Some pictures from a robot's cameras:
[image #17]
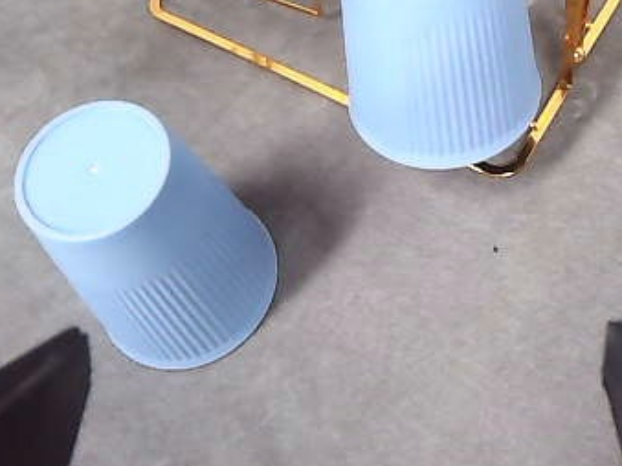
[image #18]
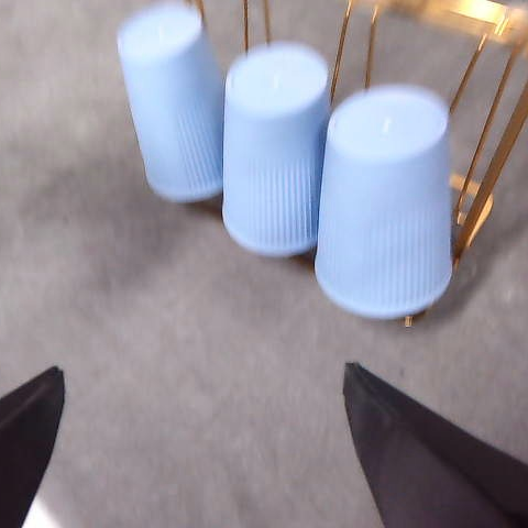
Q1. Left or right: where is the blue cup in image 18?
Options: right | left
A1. right

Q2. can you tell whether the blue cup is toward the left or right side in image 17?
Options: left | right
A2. left

